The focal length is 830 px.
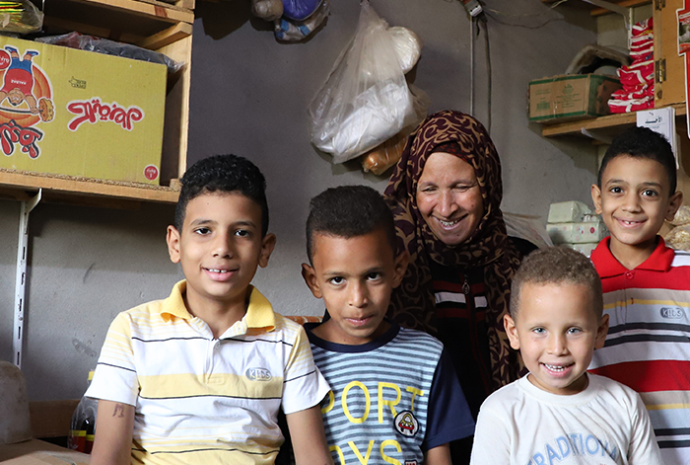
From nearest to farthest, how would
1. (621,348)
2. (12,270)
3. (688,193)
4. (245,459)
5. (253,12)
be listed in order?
1. (245,459)
2. (621,348)
3. (12,270)
4. (253,12)
5. (688,193)

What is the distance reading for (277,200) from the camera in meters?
2.70

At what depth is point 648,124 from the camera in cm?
296

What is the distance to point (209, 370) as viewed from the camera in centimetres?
136

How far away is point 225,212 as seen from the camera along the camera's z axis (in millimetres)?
1416

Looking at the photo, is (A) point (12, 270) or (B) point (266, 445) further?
(A) point (12, 270)

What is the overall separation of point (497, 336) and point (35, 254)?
126cm

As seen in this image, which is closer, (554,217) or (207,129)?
(207,129)

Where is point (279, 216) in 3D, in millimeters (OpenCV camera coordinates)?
(-212, -51, 2708)

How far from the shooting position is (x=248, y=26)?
266 centimetres

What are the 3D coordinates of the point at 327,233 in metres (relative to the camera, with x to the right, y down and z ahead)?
(-0.03, 0.00, 1.47)

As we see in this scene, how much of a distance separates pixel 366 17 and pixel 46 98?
4.14ft

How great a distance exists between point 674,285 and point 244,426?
2.90 feet

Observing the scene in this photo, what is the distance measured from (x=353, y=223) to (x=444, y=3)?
76.0 inches

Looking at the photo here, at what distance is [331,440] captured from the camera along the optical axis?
1.42 m

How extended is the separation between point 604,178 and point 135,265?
1.37 metres

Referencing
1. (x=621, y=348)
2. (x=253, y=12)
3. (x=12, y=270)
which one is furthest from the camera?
(x=253, y=12)

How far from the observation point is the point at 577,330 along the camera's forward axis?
1.35 meters

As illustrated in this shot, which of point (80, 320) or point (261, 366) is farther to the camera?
point (80, 320)

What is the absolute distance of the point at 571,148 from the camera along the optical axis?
11.5ft

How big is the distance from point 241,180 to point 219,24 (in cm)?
128

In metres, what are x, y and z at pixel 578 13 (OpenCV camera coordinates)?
(1.02, -0.96, 3.56)

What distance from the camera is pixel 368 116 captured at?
2689 mm
